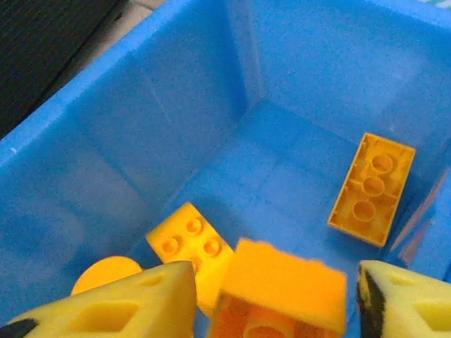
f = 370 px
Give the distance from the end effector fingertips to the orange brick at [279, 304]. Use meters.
The gap is 0.008 m.
